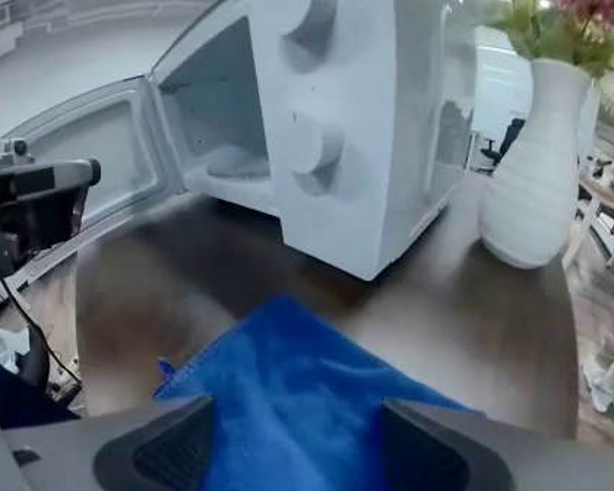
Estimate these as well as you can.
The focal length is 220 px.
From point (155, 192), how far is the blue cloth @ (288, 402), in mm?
455 mm

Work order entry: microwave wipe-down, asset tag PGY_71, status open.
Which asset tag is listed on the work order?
The asset tag listed is PGY_71.

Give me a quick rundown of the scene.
A microwave with two knobs sits on a dark wooden table, with a vase of flowers to its right. The gripper's fingers are at the bottom of the view with a piece of fabric between them. Another piece of dark equipment is visible at the left edge.

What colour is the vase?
The vase is white.

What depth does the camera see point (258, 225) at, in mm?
277 mm

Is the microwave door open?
Yes, the microwave door is swung open.

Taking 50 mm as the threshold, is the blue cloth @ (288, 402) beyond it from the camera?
yep

